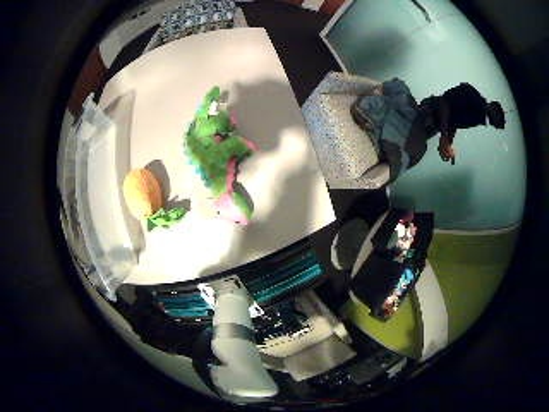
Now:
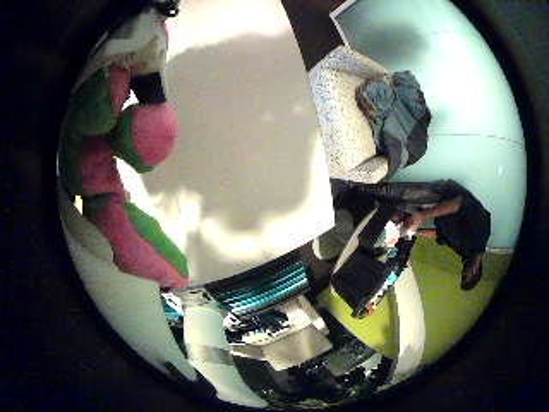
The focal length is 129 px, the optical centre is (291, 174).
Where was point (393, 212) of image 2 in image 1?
[403, 213]
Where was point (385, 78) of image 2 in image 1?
[375, 90]
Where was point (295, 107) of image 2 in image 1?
[296, 140]
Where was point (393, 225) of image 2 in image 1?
[404, 227]
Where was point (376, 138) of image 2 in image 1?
[377, 147]
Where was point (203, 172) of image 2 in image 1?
[244, 185]
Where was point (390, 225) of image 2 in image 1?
[400, 227]
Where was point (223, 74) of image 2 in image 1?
[249, 124]
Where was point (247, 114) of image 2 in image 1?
[267, 148]
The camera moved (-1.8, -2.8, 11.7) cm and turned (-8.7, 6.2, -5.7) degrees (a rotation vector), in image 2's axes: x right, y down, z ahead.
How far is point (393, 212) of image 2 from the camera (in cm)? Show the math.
Match in image 1: (403, 213)
Lens distortion: too large to triangulate
Depth ≈ 78.9 cm
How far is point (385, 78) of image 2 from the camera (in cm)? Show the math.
Match in image 1: (375, 90)
Lens distortion: too large to triangulate
Depth ≈ 74.3 cm
